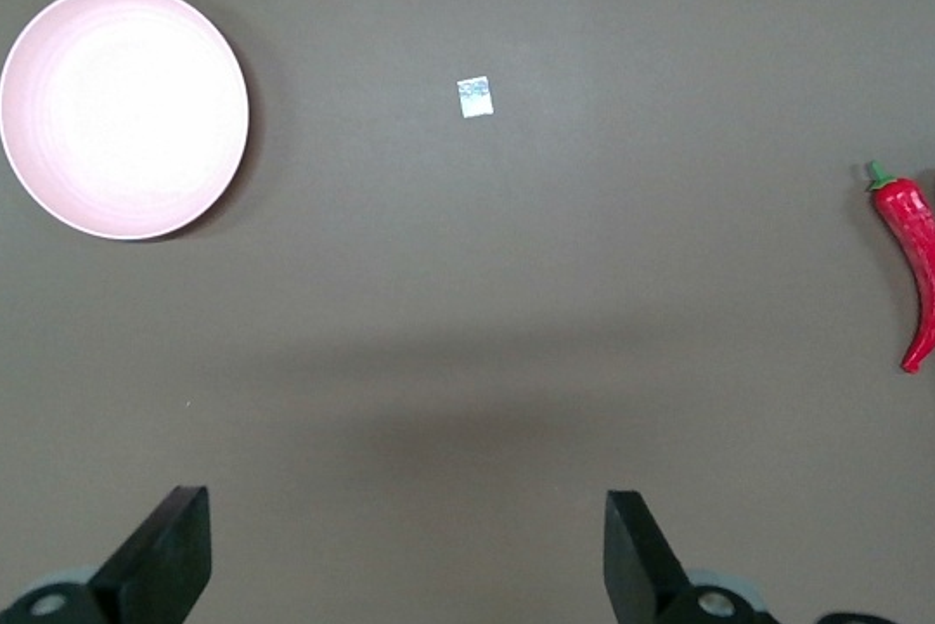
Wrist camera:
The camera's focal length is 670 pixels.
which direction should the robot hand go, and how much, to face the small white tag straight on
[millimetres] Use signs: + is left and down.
-28, -151
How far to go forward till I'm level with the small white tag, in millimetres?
392
